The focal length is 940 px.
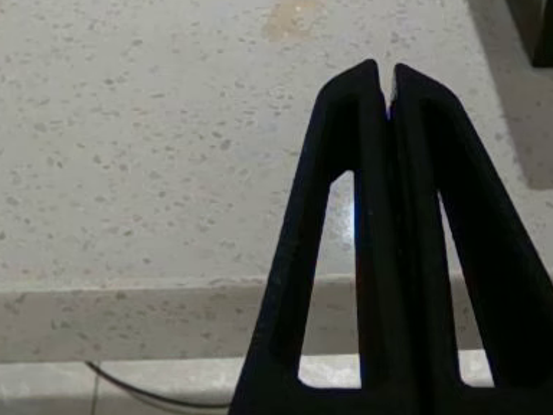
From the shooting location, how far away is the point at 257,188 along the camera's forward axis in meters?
0.33

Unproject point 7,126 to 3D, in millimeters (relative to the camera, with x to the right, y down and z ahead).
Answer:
(-100, -32, 353)

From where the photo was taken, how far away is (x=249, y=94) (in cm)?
36.5

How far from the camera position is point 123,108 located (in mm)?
358

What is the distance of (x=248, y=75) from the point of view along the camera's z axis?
14.65 inches

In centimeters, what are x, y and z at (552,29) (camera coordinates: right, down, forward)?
(10.8, -7.1, 35.9)

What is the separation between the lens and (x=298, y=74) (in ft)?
1.23

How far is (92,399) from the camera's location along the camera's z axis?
129.9cm

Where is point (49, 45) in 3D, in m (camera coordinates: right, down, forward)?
(-0.093, -0.069, 0.388)

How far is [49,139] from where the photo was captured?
347 millimetres

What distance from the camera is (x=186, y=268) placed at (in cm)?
30.2

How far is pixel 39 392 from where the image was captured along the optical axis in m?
1.30
